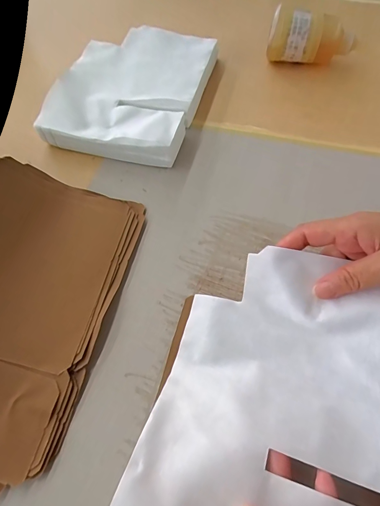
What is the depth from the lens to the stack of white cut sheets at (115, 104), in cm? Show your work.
Edges: (55, 81), (196, 111)
True span parallel to the image plane ≈ 19.6 cm
Apparent span = √((196 - 55)² + (111 - 81)²) = 144 px
Focal length ≈ 320 px
Distance = focal length × true span / apparent span = 320 × 19.6 / 144 = 43.6 cm
